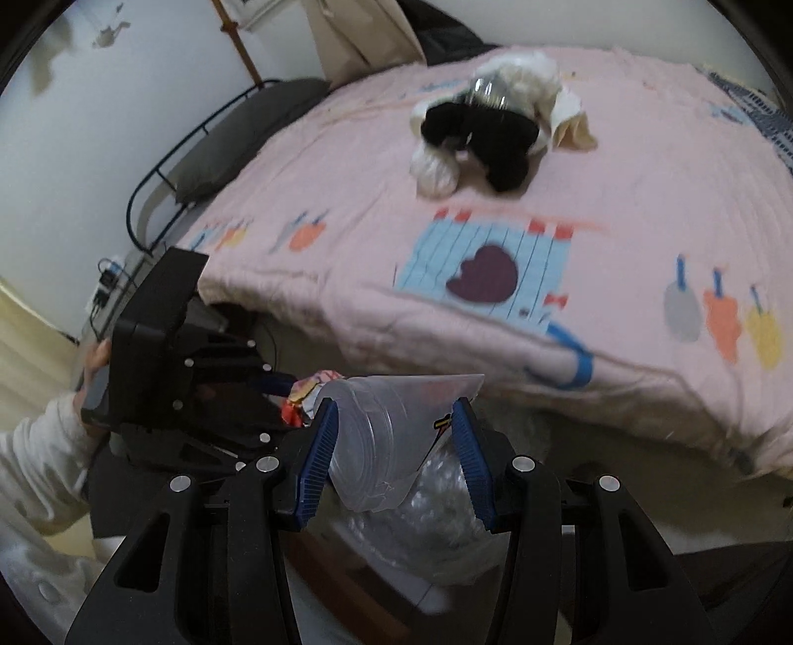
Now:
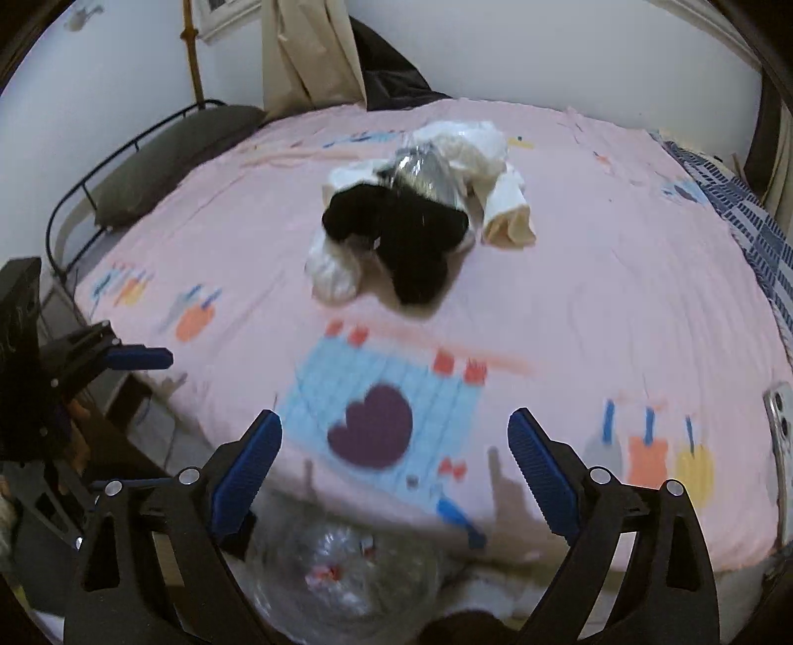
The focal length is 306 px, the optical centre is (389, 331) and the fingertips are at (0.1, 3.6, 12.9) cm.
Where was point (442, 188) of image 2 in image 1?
[512, 103]
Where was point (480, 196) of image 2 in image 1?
[545, 114]
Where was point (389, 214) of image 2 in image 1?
[474, 119]
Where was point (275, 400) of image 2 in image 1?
[395, 269]
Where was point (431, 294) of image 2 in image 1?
[519, 183]
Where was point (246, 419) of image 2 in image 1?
[368, 288]
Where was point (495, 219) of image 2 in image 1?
[561, 126]
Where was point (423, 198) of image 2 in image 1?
[499, 109]
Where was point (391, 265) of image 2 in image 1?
[483, 158]
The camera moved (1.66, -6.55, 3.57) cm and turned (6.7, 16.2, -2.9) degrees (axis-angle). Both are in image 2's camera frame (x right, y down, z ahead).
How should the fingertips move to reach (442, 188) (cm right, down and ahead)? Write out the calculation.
In image 1: (512, 103)
Lens distortion: too large to triangulate
Depth ≈ 21.2 cm
Right of the camera ≈ 4.0 cm
Down from the camera ≈ -10.9 cm
From the fingertips = (right, down, depth) - fingertips = (4.0, -10.9, 21.2) - (0.1, 3.6, 12.9) = (3.9, -14.5, 8.3) cm
Is that point where the fingertips would close? no
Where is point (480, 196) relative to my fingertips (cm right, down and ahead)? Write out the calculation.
In image 1: (545, 114)
Lens distortion: too large to triangulate
Depth ≈ 25.5 cm
Right of the camera ≈ 8.4 cm
Down from the camera ≈ -12.4 cm
From the fingertips = (right, down, depth) - fingertips = (8.4, -12.4, 25.5) - (0.1, 3.6, 12.9) = (8.3, -16.0, 12.6) cm
Is that point where the fingertips would close? no
